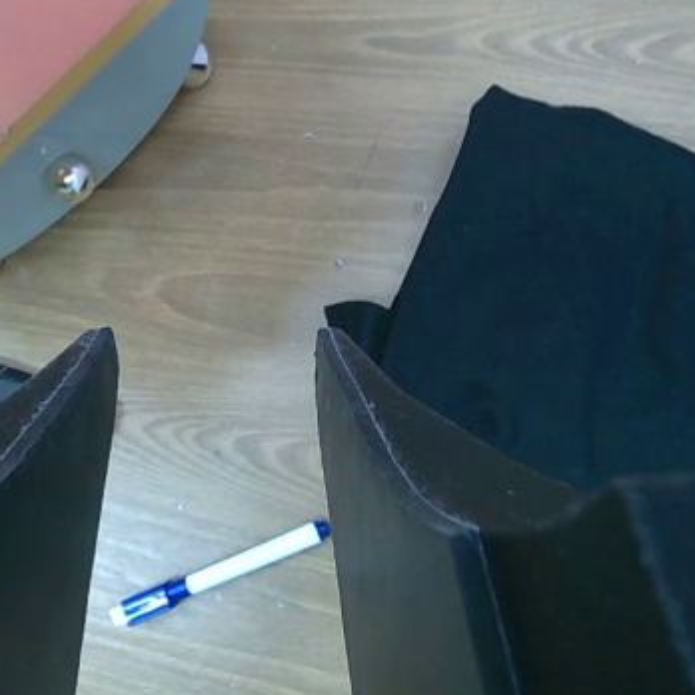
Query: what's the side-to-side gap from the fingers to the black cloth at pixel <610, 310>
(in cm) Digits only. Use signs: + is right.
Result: 16
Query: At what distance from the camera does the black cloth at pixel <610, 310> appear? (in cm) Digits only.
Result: 33
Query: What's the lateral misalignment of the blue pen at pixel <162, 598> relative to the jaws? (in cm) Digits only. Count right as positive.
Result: -3
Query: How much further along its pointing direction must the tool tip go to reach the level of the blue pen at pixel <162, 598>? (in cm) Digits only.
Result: 3
